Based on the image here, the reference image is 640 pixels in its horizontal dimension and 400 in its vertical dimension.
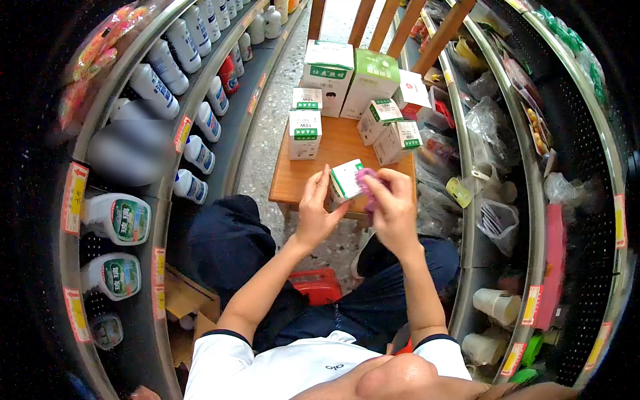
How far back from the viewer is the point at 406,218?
0.924 feet

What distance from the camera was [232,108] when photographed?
77.1 cm

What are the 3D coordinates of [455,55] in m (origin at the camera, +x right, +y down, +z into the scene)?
(0.580, -0.679, 0.624)

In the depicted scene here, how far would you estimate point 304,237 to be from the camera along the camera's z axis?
14.20 inches

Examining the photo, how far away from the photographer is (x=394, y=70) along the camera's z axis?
365mm

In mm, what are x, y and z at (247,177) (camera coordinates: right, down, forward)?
(-367, -115, 862)

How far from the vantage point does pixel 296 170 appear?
48.7cm

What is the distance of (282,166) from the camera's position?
467 mm

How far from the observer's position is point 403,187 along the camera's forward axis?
0.963 ft

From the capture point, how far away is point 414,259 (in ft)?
0.99

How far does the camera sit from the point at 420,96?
0.40 meters

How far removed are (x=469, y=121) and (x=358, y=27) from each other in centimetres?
47.7

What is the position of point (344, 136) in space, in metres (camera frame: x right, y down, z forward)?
(0.040, -0.176, 0.519)

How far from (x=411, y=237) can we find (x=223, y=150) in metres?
0.76
